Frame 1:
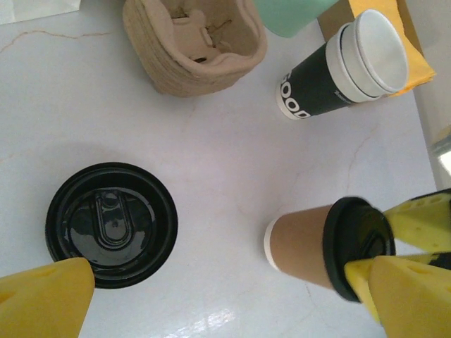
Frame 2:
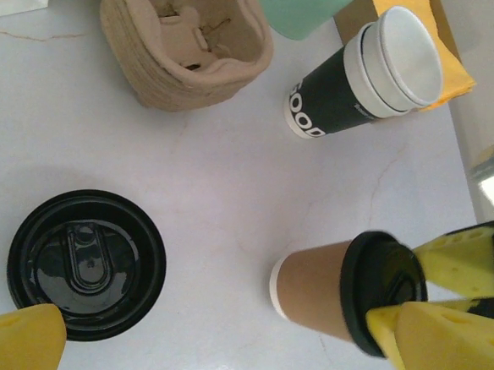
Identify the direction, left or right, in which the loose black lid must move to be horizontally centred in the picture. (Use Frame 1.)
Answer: right
